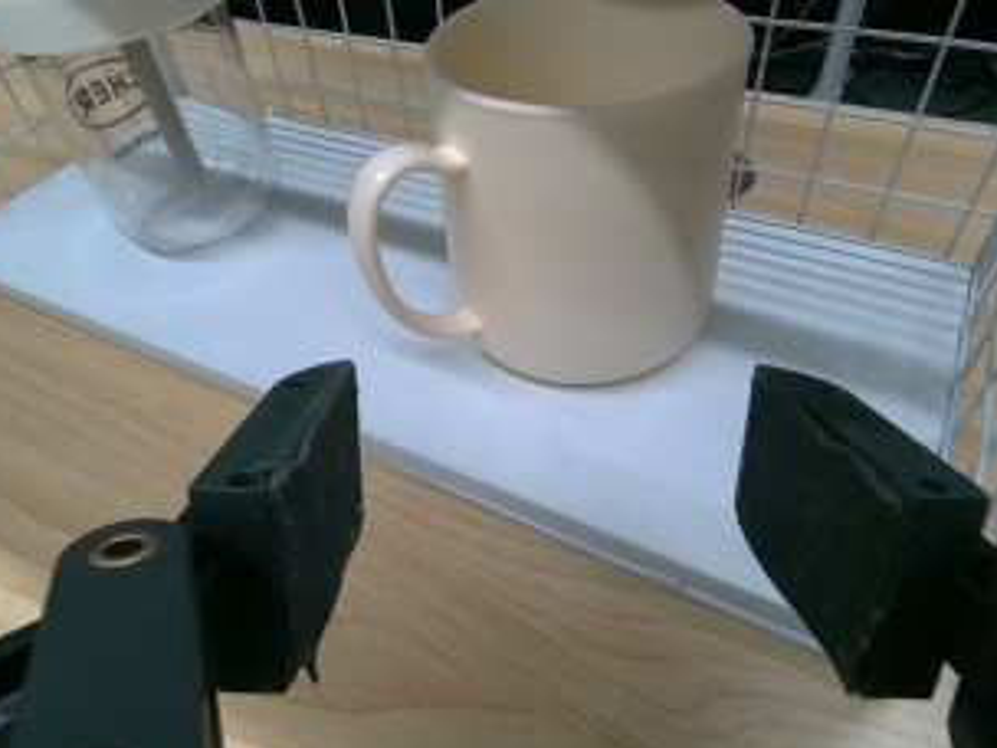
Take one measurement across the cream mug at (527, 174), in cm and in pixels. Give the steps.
Actual size ~ 9.3 cm
Edge pixels: (380, 152), (726, 206)
Size in pixels = sqrt((726 - 380)**2 + (206 - 152)**2) = 350 px
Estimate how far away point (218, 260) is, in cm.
28.2
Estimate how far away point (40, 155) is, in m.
0.387
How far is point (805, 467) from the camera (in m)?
0.086
